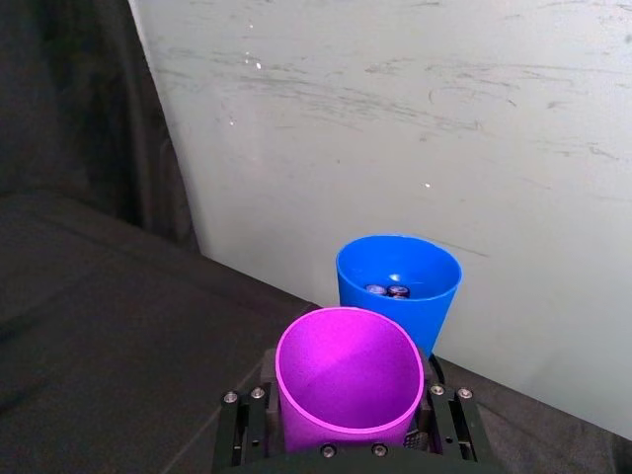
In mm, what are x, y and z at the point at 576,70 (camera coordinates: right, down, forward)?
(282, -181, 417)

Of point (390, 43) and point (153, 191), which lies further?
point (153, 191)

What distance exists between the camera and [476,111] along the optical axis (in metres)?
0.49

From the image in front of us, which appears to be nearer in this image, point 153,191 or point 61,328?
point 61,328

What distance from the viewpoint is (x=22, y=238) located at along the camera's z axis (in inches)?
21.78

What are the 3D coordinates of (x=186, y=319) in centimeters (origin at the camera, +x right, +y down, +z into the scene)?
(-13.9, 8.8, 41.6)

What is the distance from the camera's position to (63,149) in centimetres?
68.0

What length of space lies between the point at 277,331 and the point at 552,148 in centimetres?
38.8

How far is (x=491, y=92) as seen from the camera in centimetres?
47.4

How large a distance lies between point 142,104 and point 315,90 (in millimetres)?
370

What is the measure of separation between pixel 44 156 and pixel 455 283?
0.73m

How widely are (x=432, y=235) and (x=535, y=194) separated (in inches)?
6.51

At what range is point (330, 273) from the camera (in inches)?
31.72

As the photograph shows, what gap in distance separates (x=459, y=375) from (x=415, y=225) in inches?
12.44

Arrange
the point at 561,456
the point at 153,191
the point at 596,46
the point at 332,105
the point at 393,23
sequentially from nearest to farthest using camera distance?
the point at 561,456
the point at 596,46
the point at 393,23
the point at 332,105
the point at 153,191

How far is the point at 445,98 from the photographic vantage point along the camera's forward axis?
50.9 centimetres

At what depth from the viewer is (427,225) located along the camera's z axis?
61.8 cm

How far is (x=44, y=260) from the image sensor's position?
50.9cm

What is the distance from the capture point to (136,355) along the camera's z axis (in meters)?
0.38

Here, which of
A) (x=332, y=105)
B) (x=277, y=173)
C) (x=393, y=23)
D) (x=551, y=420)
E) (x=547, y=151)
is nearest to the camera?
(x=551, y=420)

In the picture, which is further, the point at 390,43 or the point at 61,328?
the point at 390,43

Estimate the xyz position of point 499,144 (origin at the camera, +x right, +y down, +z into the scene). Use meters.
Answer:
(0.236, -0.120, 0.498)

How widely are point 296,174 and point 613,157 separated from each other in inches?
18.68
